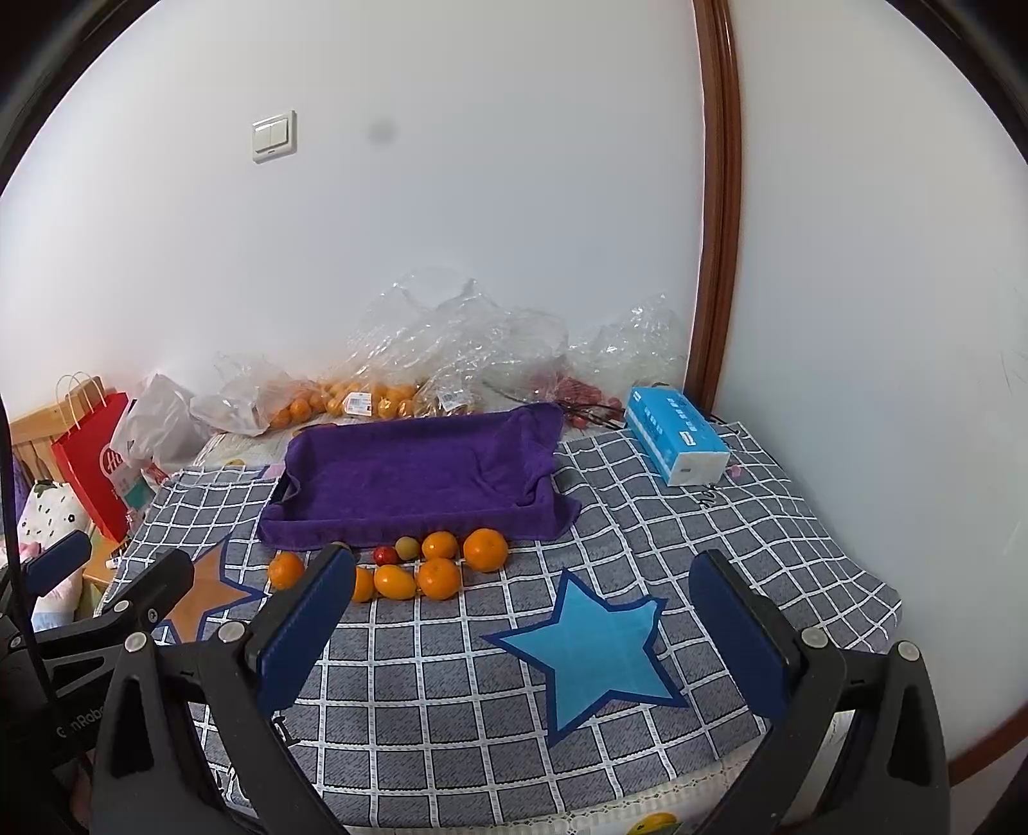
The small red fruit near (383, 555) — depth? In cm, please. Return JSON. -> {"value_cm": 37.1}
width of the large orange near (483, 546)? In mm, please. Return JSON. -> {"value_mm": 44}
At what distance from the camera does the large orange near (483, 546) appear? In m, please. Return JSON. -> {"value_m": 0.367}
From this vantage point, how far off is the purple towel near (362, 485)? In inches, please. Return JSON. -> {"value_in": 18.9}
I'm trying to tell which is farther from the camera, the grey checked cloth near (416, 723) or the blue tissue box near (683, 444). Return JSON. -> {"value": "blue tissue box"}
